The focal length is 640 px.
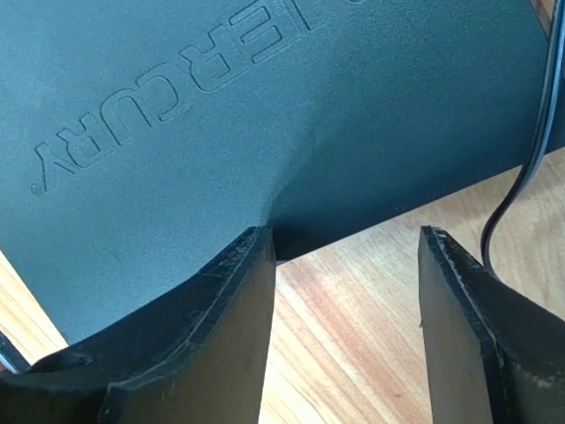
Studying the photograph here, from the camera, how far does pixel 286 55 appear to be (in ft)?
0.43

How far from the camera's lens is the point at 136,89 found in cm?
14.9

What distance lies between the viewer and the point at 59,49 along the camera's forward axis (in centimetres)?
15.2

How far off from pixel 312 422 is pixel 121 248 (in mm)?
87

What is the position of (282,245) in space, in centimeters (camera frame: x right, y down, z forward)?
(0.0, 0.8, 15.3)

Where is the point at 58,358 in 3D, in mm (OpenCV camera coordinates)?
(-27, 18, 82)

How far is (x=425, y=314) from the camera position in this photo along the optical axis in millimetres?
132

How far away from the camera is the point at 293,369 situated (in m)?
0.20

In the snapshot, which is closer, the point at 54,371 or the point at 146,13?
the point at 54,371

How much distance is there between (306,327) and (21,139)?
95 mm

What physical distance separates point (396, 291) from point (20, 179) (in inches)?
4.15

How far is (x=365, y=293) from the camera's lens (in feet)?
0.59

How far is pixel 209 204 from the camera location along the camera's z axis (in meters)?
0.15

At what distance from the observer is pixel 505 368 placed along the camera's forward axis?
0.07 meters

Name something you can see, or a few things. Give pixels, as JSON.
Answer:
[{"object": "thin black cable", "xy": [553, 42]}]

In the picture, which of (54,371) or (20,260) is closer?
(54,371)

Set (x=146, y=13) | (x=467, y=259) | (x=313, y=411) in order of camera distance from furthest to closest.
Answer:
1. (x=313, y=411)
2. (x=146, y=13)
3. (x=467, y=259)
